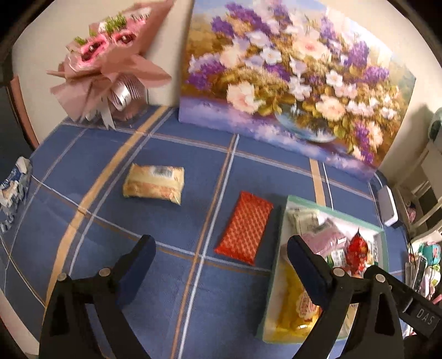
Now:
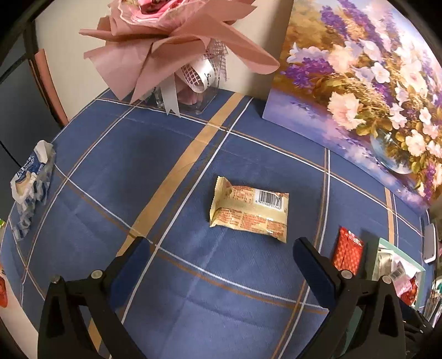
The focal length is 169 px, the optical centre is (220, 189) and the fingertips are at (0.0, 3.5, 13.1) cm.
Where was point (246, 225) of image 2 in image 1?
[145, 192]
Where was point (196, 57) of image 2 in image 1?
[117, 85]
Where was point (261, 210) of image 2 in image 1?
[154, 179]
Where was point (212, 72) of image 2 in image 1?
[128, 94]
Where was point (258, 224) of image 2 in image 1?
[153, 189]
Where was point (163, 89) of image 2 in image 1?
[101, 110]
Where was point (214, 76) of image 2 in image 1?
[130, 97]
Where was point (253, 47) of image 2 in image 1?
[148, 71]
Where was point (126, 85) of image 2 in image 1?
[77, 110]
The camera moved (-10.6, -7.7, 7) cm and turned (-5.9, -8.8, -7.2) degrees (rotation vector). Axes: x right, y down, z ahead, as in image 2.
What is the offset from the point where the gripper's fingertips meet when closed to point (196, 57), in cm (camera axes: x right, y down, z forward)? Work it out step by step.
In image 1: (117, 85)
Lens distortion: too large to triangulate
Estimated depth ≈ 13.9 cm
Right of the camera ≈ -2.6 cm
Down from the camera ≈ -14.2 cm
Offset = (right, down, depth) - fingertips = (-2.6, -14.2, 13.9) - (0.0, 3.5, 13.1) = (-2.6, -17.7, 0.8) cm
Would closing now pinch that exact spot? no
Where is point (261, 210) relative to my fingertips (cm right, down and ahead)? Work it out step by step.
In image 1: (154, 179)
Lens distortion: small
Without the rotation = (154, 179) rotated by (5.9, 8.8, 7.2) degrees = (184, 156)
Parallax in x = 184 - 261 = -77 px
Pixels from centre = 184 - 220 = -36 px
Depth = (focal length × move right - pixels from centre × move ahead) / parallax = (169 × (-10.6) - (-36) × 7) / (-77) = (-1791.4 - (-252)) / (-77) = -1539.4 / (-77) = 20.0 cm
Right of the camera = (x - centre x) × depth / focal length = (261 - 220) × 20.0 / 169 = 4.9 cm
Down from the camera = (y - centre y) × depth / focal length = (210 - 189) × 20.0 / 169 = 2.5 cm
Offset = (right, down, depth) - fingertips = (4.9, 2.5, 20.0) - (0.0, 3.5, 13.1) = (4.9, -1.0, 6.9) cm
Would closing now pinch that exact spot? no
